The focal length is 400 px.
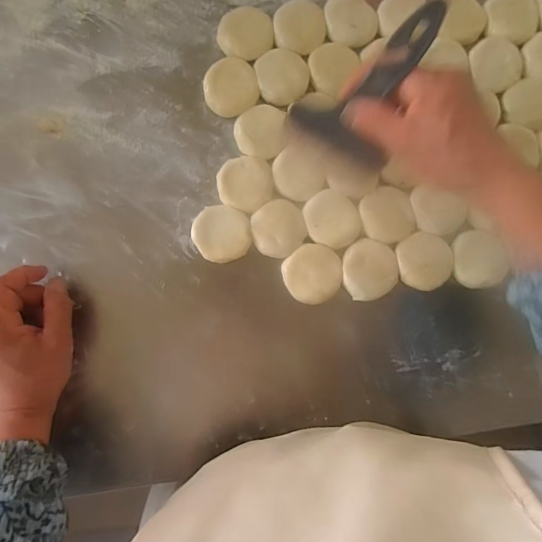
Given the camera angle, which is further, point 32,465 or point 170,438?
point 170,438

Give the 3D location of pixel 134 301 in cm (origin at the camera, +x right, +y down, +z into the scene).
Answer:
(-14.3, 3.0, 41.3)

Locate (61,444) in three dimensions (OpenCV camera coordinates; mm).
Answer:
(-217, 177, 414)

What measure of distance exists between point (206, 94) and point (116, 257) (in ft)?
0.648

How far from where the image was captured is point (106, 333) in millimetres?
413

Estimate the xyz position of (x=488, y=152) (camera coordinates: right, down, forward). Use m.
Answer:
(0.149, -0.083, 0.283)

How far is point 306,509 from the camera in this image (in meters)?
0.237

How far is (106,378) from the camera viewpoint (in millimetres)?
412

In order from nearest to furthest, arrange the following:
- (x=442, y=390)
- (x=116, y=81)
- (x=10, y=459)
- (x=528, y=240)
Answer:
1. (x=528, y=240)
2. (x=10, y=459)
3. (x=116, y=81)
4. (x=442, y=390)

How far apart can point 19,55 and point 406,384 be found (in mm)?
532

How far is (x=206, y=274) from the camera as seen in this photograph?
422 mm

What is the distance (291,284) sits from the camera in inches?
16.73

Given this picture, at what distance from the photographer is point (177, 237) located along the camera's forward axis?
16.45 inches

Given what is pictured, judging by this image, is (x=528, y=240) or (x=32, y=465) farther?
(x=32, y=465)

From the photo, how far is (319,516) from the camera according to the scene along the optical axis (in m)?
0.228

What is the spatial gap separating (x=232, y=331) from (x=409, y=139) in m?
0.253

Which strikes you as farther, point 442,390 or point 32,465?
point 442,390

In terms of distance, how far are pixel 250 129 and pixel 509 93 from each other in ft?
0.934

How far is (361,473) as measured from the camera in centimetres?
24.5

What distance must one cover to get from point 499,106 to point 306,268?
27.5 centimetres

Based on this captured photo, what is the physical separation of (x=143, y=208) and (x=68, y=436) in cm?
24.8

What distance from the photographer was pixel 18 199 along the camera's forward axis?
398 millimetres

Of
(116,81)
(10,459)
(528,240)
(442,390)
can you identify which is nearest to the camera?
(528,240)
